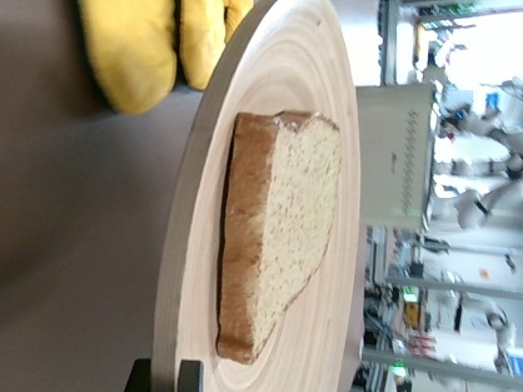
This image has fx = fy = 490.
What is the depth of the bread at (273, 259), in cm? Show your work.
Real size ≈ 10.8 cm
Edges: (263, 349), (290, 112)
Apparent size = √((290 - 263)² + (349 - 112)²) = 239 px
Depth = focal length × real size / apparent size = 490 × 10.8 / 239 = 22.1 cm
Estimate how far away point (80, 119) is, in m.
0.28
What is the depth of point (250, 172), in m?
0.20
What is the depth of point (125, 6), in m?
0.29
